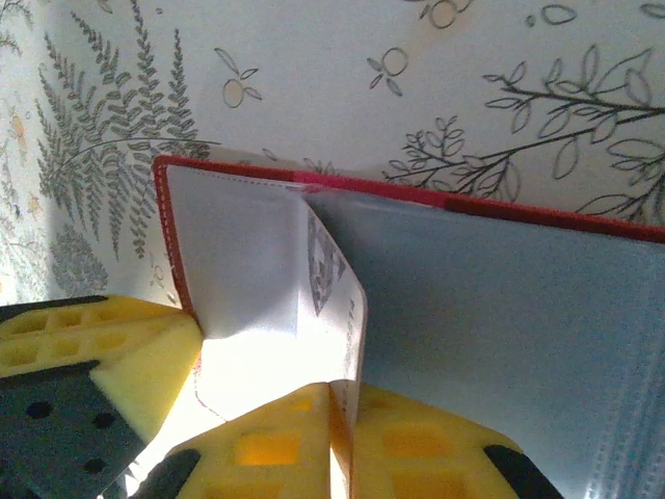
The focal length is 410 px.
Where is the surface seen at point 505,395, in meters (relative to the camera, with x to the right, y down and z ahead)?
(0.035, 0.030, 0.084)

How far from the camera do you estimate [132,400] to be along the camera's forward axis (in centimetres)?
12.5

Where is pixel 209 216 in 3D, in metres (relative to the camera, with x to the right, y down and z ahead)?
(-0.040, -0.010, 0.127)

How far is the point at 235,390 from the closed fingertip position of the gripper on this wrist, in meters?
0.073

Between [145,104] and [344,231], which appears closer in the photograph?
[344,231]

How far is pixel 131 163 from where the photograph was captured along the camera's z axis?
0.523ft

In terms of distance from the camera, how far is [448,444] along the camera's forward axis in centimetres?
6.6

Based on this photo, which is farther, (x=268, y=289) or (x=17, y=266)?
(x=17, y=266)

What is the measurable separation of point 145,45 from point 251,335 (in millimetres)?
103

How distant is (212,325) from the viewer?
0.486 feet

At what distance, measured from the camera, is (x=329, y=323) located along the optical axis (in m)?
0.097

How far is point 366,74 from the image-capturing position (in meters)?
0.090

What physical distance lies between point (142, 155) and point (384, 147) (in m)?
0.105

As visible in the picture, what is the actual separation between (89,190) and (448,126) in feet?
0.569

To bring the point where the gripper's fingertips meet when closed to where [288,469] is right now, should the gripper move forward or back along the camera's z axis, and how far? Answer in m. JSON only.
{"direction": "back", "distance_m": 0.034}

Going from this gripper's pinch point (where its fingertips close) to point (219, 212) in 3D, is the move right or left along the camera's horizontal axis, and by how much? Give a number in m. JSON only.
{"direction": "left", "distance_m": 0.036}

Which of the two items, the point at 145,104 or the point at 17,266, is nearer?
the point at 145,104

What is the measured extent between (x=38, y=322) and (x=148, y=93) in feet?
0.292

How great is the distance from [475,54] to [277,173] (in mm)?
59

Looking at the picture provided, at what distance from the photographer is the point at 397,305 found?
0.311 feet

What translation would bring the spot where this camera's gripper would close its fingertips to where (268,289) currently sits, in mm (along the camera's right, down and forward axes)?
(-21, -23, 30)

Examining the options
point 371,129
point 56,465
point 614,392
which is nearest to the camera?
point 614,392

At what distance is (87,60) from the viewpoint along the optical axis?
15.9cm

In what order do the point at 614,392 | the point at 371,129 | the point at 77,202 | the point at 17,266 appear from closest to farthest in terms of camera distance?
1. the point at 614,392
2. the point at 371,129
3. the point at 77,202
4. the point at 17,266

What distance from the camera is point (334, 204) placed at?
3.92 inches

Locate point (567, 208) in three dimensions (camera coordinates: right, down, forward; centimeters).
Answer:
(4.2, -0.7, 7.3)

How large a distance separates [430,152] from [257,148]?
53mm
